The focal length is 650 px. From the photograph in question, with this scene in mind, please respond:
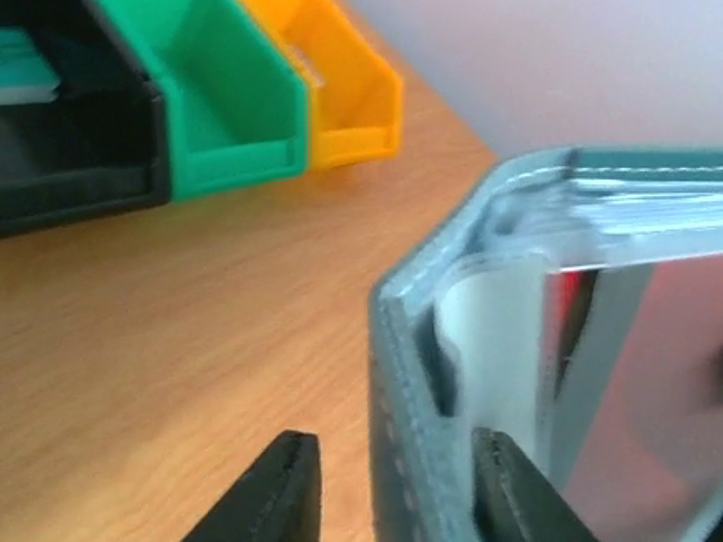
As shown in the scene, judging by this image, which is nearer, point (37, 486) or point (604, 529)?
point (604, 529)

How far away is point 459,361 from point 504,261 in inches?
0.59

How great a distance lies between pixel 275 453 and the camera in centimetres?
8.4

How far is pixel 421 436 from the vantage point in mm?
74

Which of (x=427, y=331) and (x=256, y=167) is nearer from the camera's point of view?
(x=427, y=331)

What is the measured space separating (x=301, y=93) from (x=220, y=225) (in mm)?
112

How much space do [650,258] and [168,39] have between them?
52.1cm

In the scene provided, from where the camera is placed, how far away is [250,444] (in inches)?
14.46

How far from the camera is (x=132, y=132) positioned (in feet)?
1.309

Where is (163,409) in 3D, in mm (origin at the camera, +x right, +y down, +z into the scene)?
(-105, 73, 353)

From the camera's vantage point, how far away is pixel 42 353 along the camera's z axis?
337 mm

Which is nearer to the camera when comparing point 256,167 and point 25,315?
point 25,315

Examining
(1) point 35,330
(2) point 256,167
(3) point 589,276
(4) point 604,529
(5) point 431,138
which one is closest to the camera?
(3) point 589,276

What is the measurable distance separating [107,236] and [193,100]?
165 mm

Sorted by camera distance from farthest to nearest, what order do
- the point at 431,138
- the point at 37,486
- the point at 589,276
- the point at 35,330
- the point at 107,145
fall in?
the point at 431,138 → the point at 107,145 → the point at 35,330 → the point at 37,486 → the point at 589,276

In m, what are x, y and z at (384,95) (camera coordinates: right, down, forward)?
(0.021, -0.155, 0.566)

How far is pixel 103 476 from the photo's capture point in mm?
317

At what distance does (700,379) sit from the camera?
10.0 centimetres

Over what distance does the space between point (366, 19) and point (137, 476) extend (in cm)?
66.3

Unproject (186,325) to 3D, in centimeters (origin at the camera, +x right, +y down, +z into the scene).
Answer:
(-10.3, 3.2, 39.2)

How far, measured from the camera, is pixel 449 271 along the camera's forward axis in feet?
0.265

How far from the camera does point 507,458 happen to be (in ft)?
0.268

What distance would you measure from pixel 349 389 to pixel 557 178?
0.360m
